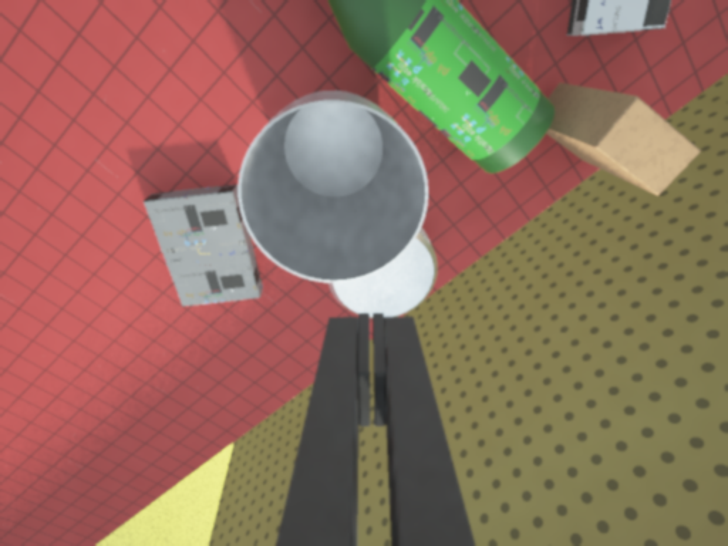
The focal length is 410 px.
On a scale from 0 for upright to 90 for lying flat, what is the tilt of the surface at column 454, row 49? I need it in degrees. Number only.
77
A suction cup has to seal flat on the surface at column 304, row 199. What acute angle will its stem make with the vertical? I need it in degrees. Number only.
80
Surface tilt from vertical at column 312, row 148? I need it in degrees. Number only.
90
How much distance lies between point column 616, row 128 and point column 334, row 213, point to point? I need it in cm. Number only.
17.5
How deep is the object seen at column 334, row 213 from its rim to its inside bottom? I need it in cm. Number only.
11.0
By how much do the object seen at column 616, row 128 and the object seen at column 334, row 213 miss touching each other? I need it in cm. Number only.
9.8
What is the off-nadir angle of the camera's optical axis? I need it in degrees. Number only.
30
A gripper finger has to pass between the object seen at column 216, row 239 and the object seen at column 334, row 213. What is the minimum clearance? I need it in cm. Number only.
3.7
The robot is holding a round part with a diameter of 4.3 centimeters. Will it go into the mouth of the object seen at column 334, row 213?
yes
